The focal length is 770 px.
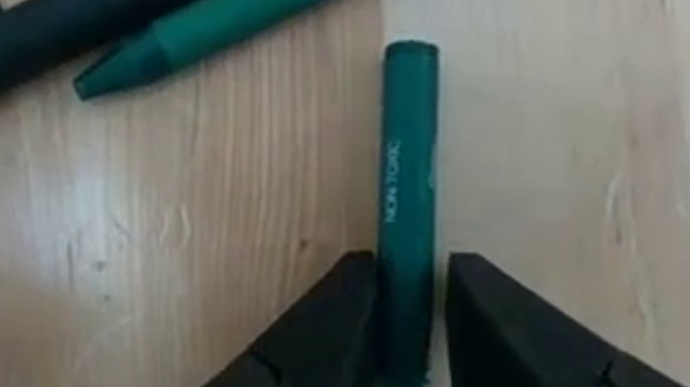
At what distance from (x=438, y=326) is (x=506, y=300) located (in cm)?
1.2

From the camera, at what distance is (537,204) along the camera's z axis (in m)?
0.099

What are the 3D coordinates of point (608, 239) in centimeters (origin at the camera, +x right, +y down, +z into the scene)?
(3.4, 0.6, 10.0)

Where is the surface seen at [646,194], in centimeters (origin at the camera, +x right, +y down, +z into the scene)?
(3.9, 0.0, 10.0)

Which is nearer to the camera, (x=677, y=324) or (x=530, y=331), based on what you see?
(x=530, y=331)

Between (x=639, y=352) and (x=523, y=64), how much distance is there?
4.1 centimetres

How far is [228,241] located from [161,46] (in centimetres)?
2.5

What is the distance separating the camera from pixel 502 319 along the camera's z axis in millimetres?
83

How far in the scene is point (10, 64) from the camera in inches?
3.55

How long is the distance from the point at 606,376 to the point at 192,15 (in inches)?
2.40

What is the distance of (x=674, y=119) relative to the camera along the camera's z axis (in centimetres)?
10.0

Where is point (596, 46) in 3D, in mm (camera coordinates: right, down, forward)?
(33, -19, 99)

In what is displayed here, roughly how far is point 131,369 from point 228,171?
27 millimetres

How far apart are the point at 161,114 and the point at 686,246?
7.0cm

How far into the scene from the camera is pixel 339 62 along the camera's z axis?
0.096 metres

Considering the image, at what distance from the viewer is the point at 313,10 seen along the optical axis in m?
0.095

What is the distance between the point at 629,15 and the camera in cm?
9.9

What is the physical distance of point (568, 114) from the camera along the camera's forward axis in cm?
9.9

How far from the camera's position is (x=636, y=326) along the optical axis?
0.101m
